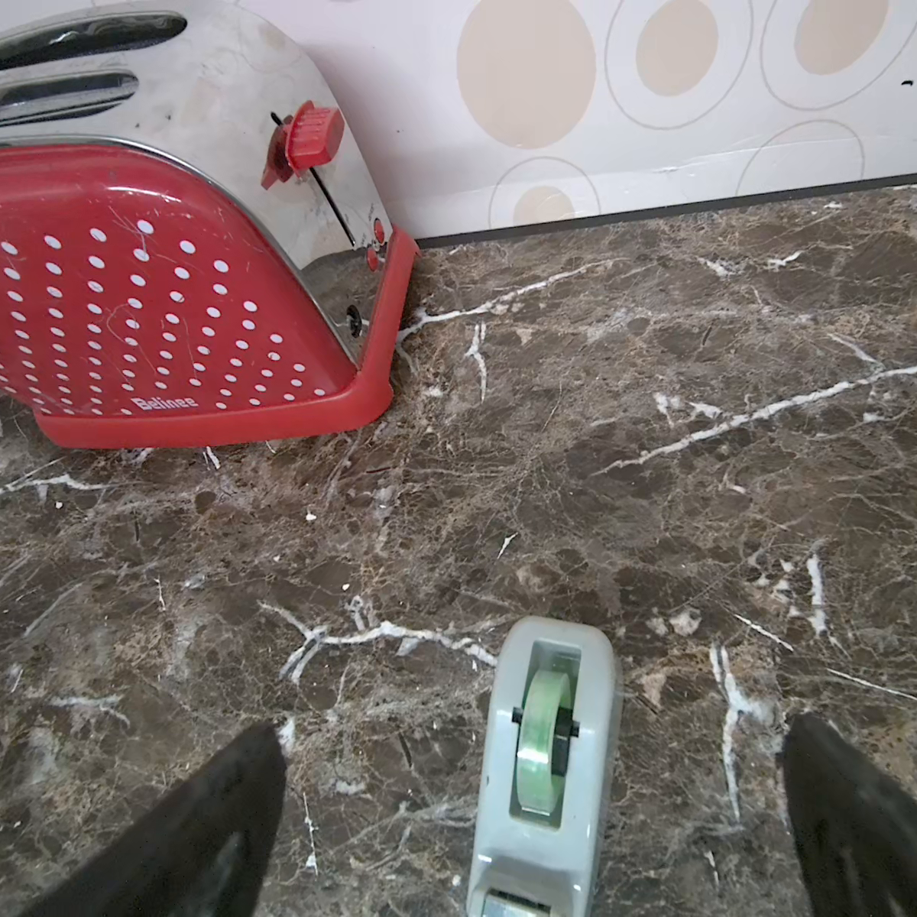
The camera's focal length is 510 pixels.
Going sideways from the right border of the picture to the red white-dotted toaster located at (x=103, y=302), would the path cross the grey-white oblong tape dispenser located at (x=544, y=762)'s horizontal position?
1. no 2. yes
2
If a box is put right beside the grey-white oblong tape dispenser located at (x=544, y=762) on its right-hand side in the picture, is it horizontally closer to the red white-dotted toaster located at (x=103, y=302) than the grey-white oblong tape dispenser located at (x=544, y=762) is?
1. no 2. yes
1
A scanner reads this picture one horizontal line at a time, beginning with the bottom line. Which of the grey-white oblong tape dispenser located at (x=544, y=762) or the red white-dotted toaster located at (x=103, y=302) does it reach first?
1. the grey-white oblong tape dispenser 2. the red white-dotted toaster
1
